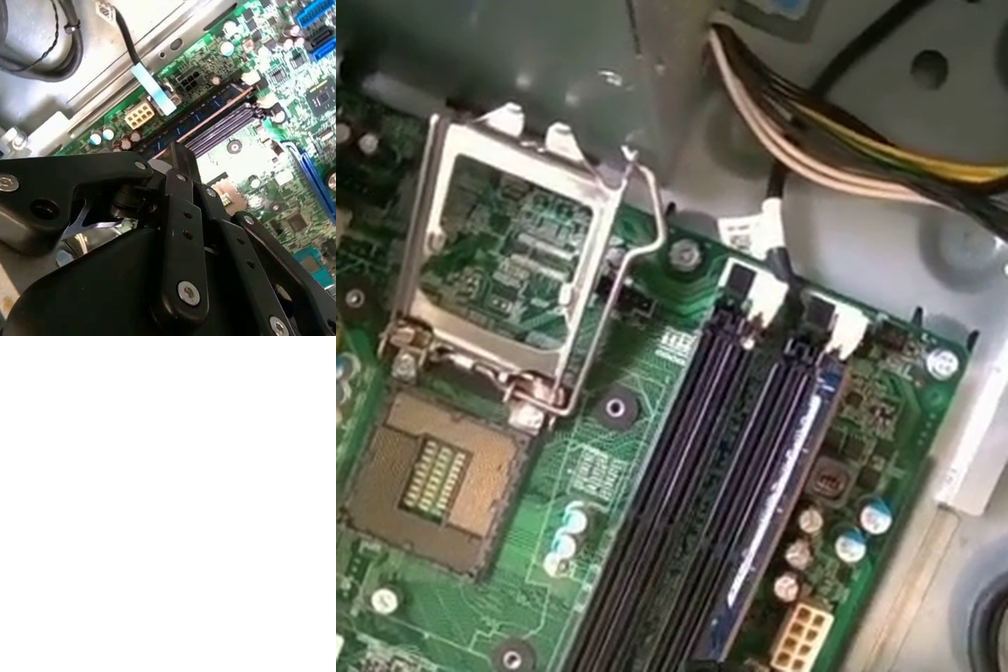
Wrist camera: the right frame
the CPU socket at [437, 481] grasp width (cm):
4
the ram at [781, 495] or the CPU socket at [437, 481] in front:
ram
